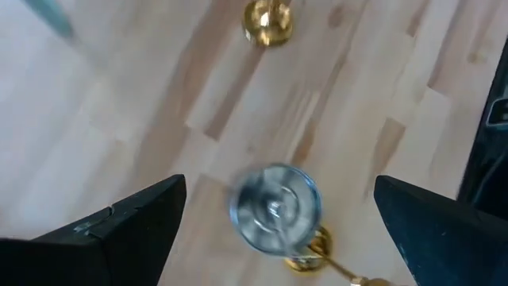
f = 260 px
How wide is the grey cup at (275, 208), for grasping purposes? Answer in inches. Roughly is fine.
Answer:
about 3 in
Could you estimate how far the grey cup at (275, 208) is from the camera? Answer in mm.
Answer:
about 219 mm
